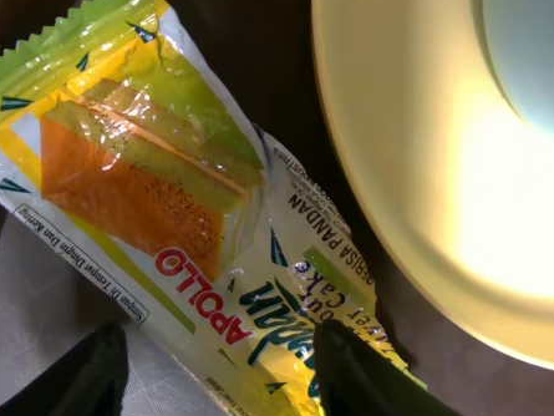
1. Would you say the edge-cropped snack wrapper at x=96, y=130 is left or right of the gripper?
left
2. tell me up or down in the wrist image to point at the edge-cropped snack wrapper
up
